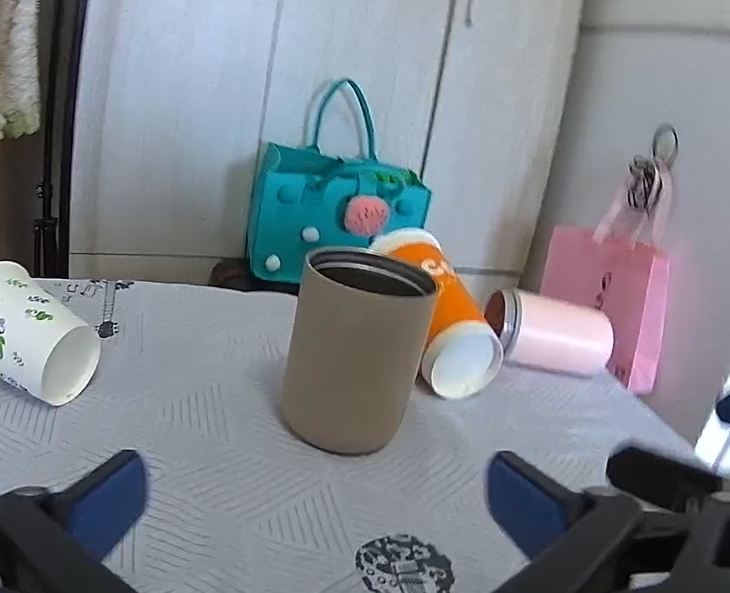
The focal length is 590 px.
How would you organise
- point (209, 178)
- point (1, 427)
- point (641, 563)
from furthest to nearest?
point (209, 178) → point (1, 427) → point (641, 563)

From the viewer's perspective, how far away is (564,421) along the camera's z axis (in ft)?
1.38

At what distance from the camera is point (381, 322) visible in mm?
296

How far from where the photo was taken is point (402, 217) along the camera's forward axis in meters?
0.99

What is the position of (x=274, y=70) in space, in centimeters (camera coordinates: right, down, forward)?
(-16.0, -41.8, 101.4)

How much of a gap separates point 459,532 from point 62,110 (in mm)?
1116

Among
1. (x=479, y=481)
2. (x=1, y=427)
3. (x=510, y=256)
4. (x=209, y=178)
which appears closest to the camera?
(x=1, y=427)

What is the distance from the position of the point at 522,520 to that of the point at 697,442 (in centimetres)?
97.1

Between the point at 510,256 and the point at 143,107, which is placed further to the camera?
the point at 510,256

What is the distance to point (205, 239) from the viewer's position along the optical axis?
3.568 ft

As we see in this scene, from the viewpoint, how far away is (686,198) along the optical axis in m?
0.97

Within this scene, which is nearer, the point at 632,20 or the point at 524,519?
the point at 524,519

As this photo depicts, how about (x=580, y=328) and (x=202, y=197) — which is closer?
(x=580, y=328)

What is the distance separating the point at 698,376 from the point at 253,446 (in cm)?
88.6

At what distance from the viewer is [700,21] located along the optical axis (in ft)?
2.97

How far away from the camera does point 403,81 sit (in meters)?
1.12

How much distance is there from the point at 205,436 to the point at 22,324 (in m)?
0.12

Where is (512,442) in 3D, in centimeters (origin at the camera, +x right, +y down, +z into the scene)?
(10.1, 9.7, 37.9)

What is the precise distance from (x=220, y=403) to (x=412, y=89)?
0.94m

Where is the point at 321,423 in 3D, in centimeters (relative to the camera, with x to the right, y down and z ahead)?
(-2.4, 7.0, 32.0)

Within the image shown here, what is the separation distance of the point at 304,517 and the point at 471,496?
0.333ft

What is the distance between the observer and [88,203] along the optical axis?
973 millimetres

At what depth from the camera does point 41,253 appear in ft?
3.89
